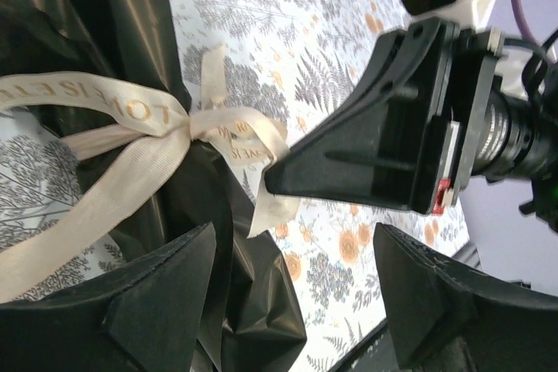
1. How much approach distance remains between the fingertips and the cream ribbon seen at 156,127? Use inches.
2.2
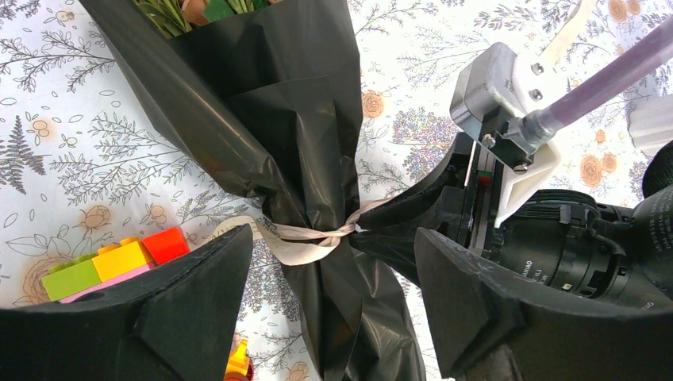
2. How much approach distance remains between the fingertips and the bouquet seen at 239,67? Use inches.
5.5
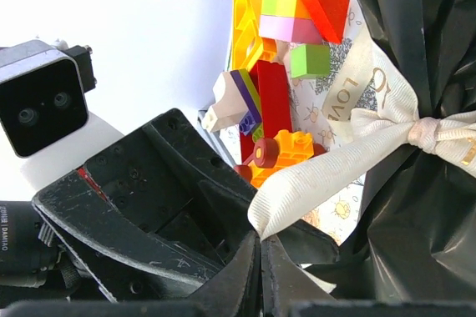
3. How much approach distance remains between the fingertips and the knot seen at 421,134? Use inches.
1.0
